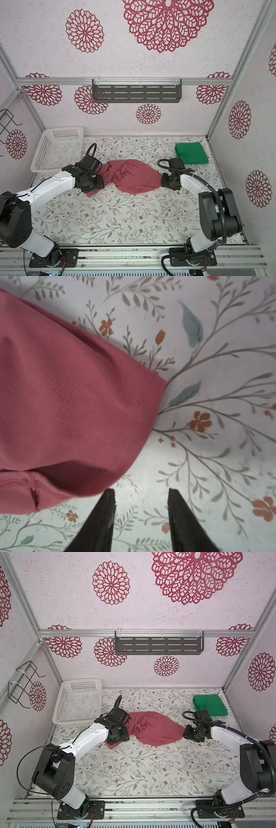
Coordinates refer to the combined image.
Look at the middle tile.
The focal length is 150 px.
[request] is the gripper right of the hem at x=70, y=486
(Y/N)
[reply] Y.
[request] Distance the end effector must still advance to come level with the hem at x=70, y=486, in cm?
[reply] Around 4.3 centimeters forward.
